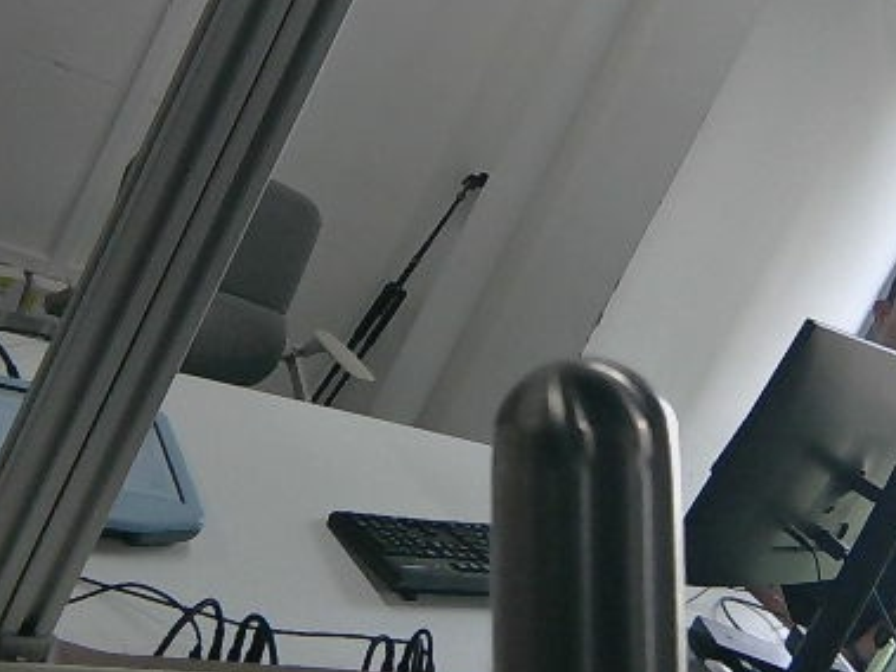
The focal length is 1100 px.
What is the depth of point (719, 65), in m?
2.475
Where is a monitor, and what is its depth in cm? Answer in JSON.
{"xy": [852, 408], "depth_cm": 123.2}
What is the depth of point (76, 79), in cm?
244.7
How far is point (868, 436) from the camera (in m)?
1.298
